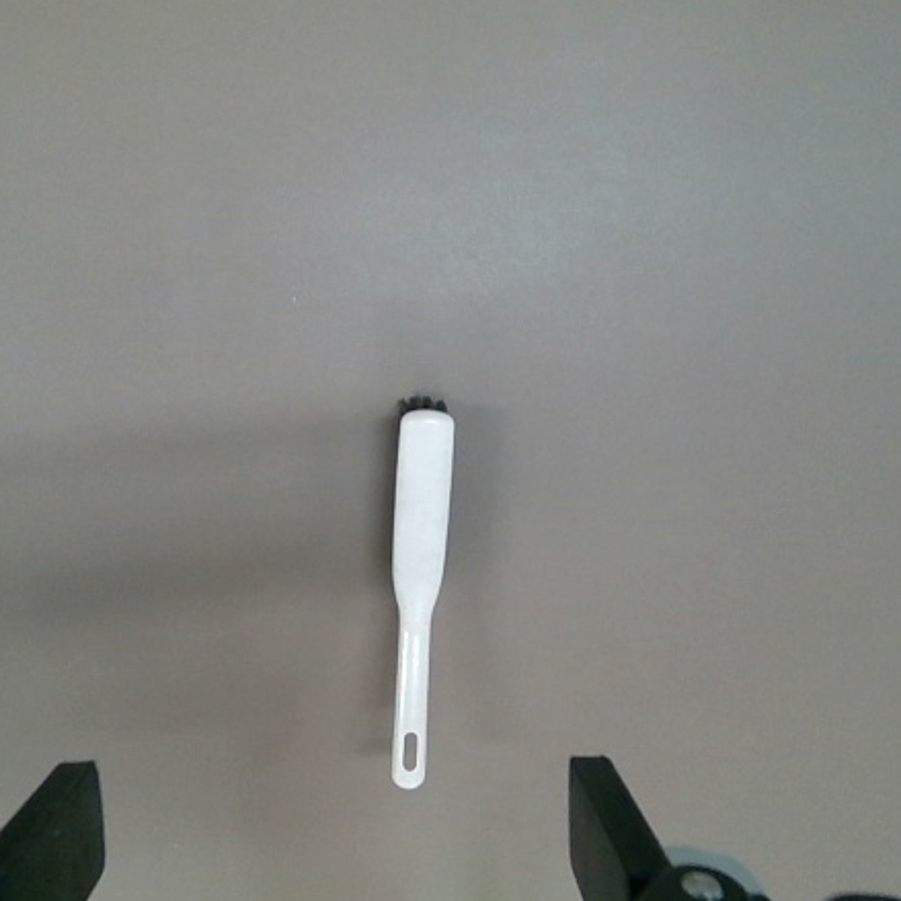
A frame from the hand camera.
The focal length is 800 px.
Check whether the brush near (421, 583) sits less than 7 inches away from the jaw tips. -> no
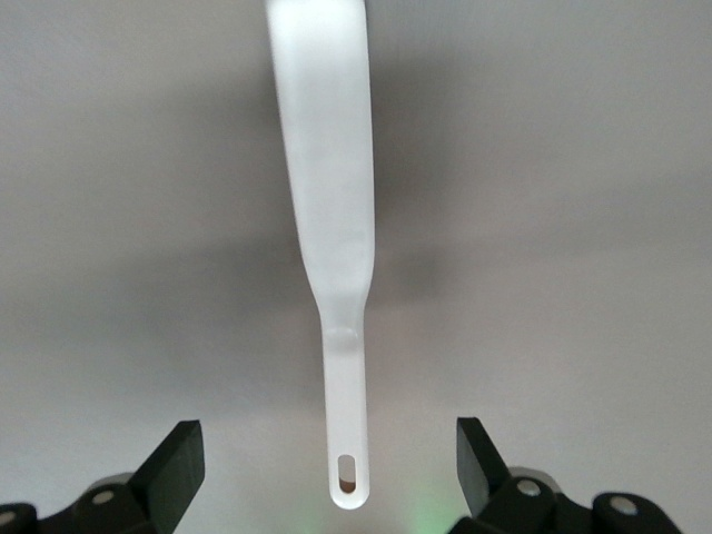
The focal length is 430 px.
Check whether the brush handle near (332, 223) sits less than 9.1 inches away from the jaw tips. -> yes
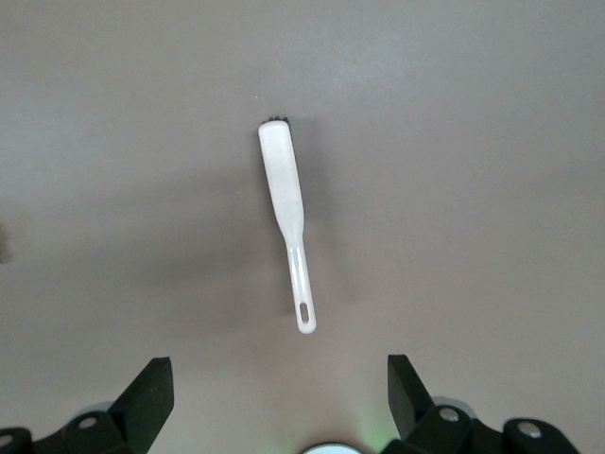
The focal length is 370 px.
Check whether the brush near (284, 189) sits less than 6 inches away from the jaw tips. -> no
